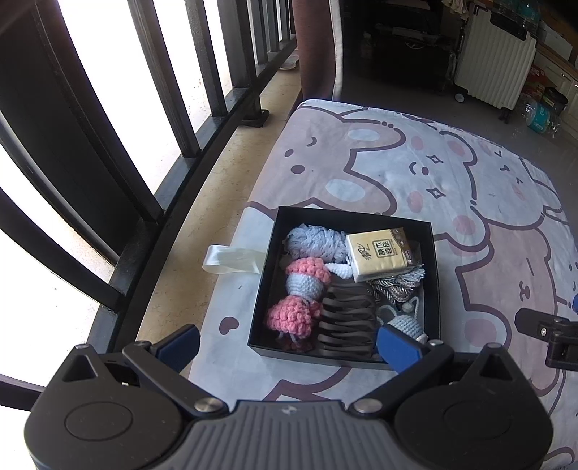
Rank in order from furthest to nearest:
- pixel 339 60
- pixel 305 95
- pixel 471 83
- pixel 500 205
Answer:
1. pixel 471 83
2. pixel 305 95
3. pixel 339 60
4. pixel 500 205

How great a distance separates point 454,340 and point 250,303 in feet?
0.901

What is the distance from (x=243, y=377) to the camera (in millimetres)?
298

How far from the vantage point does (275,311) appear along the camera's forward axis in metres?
0.279

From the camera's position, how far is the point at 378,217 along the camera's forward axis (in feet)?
1.013

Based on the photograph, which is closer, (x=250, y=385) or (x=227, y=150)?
(x=250, y=385)

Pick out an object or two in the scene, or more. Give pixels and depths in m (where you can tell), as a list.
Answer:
- black open box (266,275): 0.294 m
- clear plastic strip (231,258)
- cartoon-bear blanket (452,187): 0.411 m
- white ribbed suitcase (495,61)
- tissue pack (379,255): 0.288 m
- striped cord (397,285)

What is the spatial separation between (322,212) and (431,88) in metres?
1.073

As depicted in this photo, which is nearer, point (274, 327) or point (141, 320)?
point (274, 327)

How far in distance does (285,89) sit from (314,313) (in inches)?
28.77

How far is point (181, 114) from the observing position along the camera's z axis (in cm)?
33.0

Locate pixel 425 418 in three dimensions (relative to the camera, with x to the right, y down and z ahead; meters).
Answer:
(0.032, 0.037, 0.050)

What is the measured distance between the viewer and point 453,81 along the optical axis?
0.839 metres

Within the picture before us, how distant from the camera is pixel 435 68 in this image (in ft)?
2.573

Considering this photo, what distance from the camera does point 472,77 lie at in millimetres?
771

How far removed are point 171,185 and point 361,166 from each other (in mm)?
319

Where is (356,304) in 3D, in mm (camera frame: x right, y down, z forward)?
(74, 44, 287)

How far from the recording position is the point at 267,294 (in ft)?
0.991
